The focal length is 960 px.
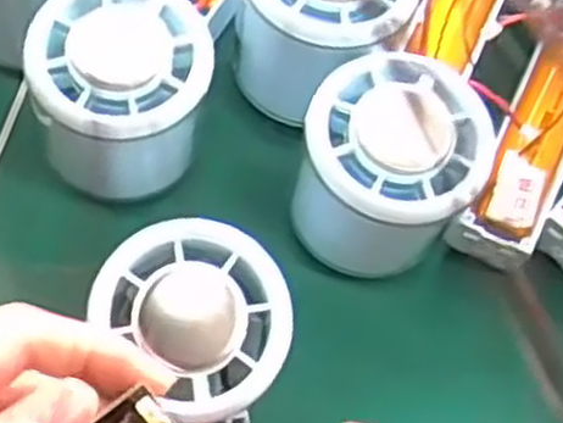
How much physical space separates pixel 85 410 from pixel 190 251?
2.37 inches

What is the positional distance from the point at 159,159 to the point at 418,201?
10.0cm

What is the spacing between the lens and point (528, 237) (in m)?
0.320

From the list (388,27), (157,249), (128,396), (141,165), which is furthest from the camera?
(141,165)

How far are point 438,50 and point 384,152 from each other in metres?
0.056

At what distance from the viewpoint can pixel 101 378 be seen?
0.810ft

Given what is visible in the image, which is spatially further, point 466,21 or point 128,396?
point 466,21

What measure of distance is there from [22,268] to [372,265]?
0.126 meters

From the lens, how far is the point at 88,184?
33.6cm

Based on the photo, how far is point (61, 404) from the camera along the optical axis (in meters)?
0.233

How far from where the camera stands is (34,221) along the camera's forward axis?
1.138ft

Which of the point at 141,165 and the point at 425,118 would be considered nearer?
the point at 425,118

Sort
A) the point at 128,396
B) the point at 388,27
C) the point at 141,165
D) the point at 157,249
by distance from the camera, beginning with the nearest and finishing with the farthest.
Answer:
the point at 128,396, the point at 157,249, the point at 388,27, the point at 141,165

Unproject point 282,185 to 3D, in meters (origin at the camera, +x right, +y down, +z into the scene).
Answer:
(0.000, -0.009, 0.352)

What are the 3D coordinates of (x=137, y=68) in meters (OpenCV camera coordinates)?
(-0.045, -0.044, 0.297)

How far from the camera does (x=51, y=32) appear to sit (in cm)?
30.0

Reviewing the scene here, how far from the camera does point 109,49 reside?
298mm

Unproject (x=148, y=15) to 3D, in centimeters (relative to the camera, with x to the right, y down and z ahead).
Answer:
(-4.3, -6.2, 30.4)

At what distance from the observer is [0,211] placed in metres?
0.343

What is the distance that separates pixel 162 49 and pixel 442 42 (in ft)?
0.330

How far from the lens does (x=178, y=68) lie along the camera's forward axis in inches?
11.83

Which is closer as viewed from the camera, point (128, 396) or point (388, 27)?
point (128, 396)

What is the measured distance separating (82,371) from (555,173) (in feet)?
0.571
